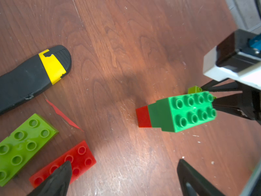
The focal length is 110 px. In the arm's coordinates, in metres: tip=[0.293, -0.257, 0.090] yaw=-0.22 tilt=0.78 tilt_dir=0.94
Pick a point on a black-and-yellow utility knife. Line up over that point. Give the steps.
Black-and-yellow utility knife: pixel (13, 88)
Spot straight below the gripper: (106, 148)
Error right in the picture ≈ -0.114 m
Error up in the picture ≈ 0.070 m
Picture right, in the arm's axes = (cos(yaw), sin(yaw)) = (cos(-0.22), sin(-0.22)) = (0.976, -0.218)
Picture up, in the arm's axes = (-sin(yaw), cos(yaw)) = (0.218, 0.976)
Move = error right · picture right + error up · picture up = -0.114 · (0.976, -0.218) + 0.070 · (0.218, 0.976) = (-0.096, 0.093) m
Target = tip + move = (0.293, -0.257) + (-0.096, 0.093) = (0.197, -0.164) m
Length of the move = √((-0.096)² + 0.093²) = 0.134 m
Already lined up (within 0.02 m)? 0.134 ≥ 0.02, so no
